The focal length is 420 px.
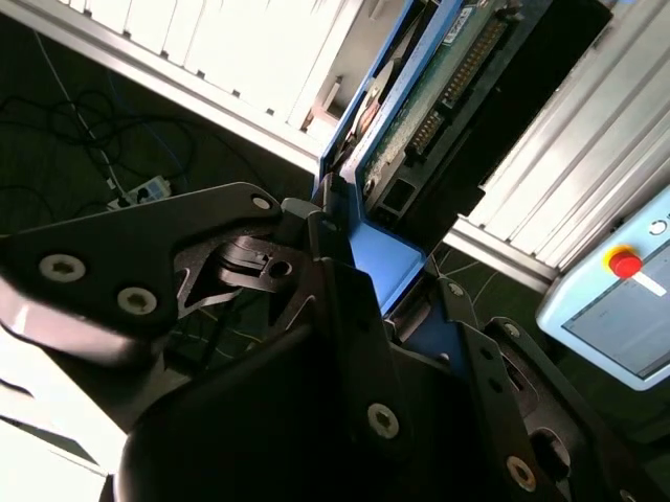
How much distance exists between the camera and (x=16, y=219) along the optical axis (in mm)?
1447

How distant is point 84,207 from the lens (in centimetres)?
142.4

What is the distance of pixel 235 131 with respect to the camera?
455 mm

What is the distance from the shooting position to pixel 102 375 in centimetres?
6.6

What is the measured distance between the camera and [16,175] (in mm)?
1377

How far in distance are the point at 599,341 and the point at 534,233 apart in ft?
0.57

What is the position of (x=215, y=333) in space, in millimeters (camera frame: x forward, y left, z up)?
(1563, 448, -319)

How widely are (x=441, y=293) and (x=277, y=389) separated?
6.7cm

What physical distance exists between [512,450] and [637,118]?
490 mm

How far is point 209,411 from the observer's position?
0.202 ft

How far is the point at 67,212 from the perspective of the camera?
4.697 ft

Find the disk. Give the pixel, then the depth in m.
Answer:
(425, 100), 0.125 m

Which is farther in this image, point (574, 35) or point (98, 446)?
point (574, 35)

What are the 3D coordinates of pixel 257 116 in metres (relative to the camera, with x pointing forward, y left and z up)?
(0.448, 0.083, 0.143)

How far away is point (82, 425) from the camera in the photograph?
0.07 metres

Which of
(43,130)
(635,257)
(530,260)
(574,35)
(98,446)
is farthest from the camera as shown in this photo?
(43,130)

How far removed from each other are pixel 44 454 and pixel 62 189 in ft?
4.47

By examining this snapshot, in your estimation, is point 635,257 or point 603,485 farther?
point 635,257
